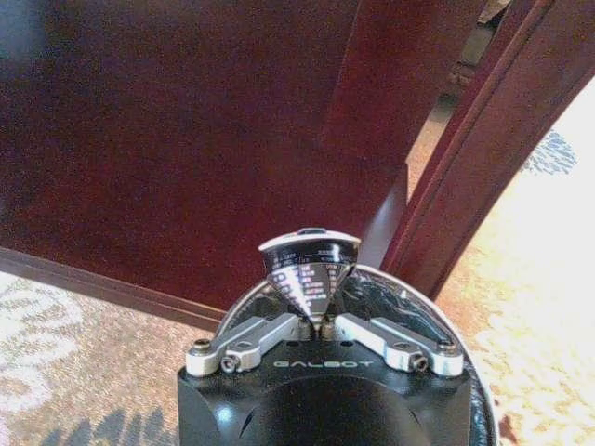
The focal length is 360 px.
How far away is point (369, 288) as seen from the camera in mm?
362

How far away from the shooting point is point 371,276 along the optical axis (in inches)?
13.96
